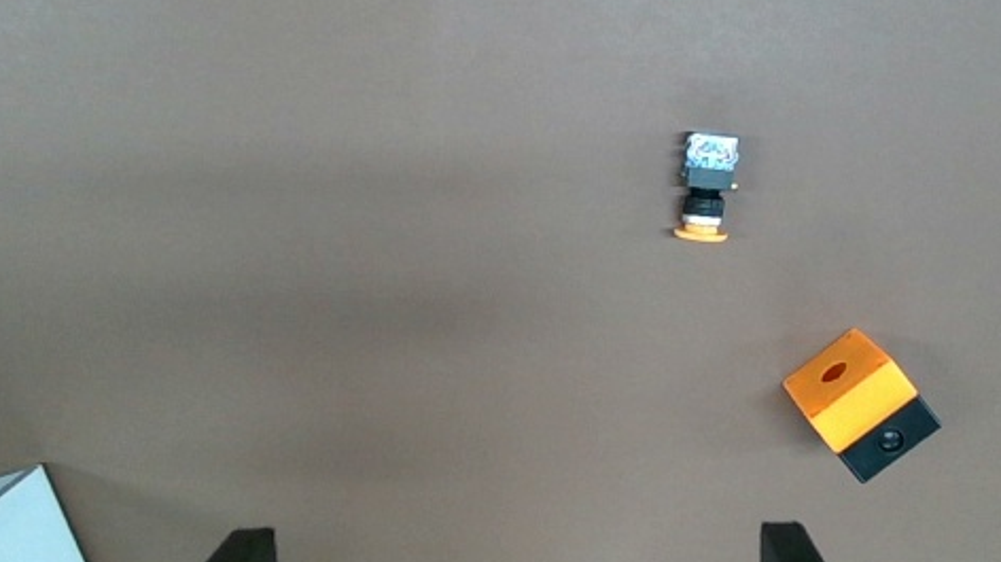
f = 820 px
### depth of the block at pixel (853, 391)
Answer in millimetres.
568 millimetres.

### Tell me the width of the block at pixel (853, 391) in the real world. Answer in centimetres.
7 centimetres.

